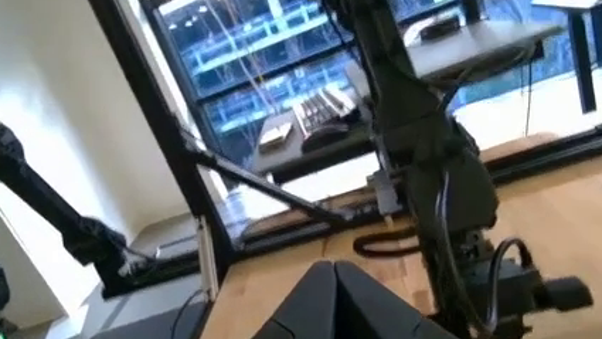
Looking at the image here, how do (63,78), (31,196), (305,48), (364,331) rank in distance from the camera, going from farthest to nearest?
(305,48)
(63,78)
(31,196)
(364,331)

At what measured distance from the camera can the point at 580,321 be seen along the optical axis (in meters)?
0.45

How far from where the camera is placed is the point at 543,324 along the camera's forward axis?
45.9 cm

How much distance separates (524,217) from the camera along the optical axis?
660 millimetres

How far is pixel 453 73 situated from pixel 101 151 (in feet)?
9.60

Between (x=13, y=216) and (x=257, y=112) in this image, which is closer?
(x=13, y=216)

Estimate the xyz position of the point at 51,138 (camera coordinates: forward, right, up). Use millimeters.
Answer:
(3103, -1702, 211)

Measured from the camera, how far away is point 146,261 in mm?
952

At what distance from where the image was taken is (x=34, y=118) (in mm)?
3009

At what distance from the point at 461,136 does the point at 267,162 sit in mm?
801

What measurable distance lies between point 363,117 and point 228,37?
104.37 inches

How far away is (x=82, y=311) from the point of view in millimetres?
2814

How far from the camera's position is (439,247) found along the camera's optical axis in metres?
0.36

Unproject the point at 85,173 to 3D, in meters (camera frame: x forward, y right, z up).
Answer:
(3.311, -1.572, -0.033)

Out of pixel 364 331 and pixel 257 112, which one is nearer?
pixel 364 331

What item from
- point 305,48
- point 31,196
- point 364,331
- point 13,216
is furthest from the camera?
point 305,48

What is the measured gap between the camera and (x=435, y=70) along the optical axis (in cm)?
106.9

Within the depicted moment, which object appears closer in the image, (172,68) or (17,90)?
(17,90)

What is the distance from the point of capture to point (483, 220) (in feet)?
1.19

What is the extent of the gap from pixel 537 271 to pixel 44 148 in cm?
327.5

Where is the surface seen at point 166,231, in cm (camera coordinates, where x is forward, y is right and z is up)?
(356.0, -105.8, -49.2)

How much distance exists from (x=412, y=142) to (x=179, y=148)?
0.47m

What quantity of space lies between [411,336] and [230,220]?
83.1cm
